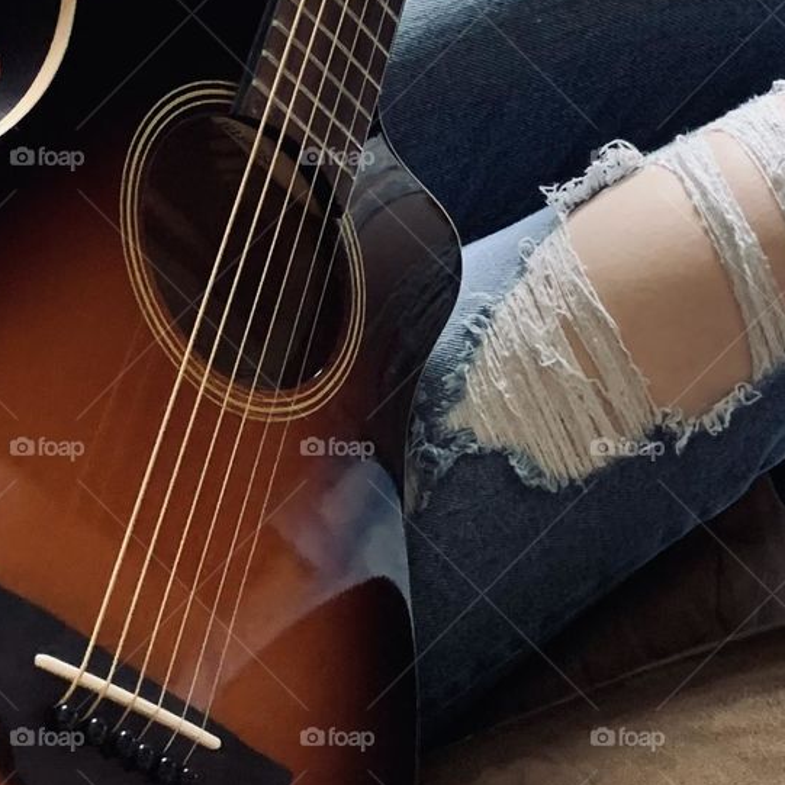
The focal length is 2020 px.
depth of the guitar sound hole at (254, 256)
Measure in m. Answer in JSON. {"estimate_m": 0.80}
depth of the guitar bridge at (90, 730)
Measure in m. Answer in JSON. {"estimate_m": 0.71}
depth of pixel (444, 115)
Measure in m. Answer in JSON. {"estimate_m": 0.96}
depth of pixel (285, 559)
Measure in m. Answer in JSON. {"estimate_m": 0.78}
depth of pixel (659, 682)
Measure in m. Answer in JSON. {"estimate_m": 0.87}
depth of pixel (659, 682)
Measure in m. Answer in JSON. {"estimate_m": 0.87}
